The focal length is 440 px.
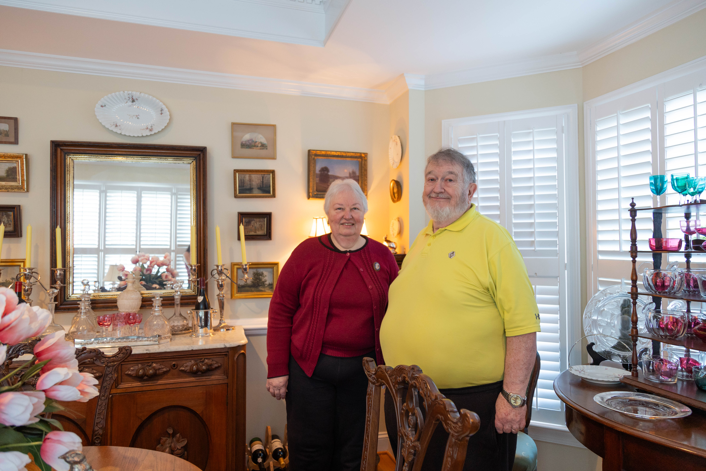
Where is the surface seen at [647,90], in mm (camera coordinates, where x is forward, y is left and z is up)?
(2217, -1496, 739)

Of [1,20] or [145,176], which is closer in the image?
[1,20]

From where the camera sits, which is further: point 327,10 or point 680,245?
point 327,10

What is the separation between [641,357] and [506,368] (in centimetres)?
83

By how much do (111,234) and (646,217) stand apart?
3003 mm

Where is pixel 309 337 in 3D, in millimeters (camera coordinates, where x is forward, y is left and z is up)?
(1811, 180, -425)

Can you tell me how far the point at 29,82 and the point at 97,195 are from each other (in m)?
0.76

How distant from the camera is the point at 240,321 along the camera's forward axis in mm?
2891

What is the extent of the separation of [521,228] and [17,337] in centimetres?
257

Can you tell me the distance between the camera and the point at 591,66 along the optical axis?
101 inches

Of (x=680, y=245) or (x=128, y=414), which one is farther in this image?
(x=128, y=414)

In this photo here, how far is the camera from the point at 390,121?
3.27 metres

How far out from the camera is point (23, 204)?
2.58m

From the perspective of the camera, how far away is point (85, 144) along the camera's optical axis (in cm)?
263

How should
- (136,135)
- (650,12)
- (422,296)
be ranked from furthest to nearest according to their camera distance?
(136,135)
(650,12)
(422,296)

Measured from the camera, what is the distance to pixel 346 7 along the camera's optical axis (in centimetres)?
214

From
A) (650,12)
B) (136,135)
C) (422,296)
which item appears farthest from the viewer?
(136,135)

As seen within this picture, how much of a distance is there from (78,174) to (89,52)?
72 cm

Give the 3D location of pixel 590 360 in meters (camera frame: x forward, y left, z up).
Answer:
(2.51, -1.37, -0.72)

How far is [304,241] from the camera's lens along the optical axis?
1.99 metres

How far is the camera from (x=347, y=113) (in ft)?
10.4

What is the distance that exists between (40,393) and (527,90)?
2.85 m

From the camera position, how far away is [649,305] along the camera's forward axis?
1.90 m
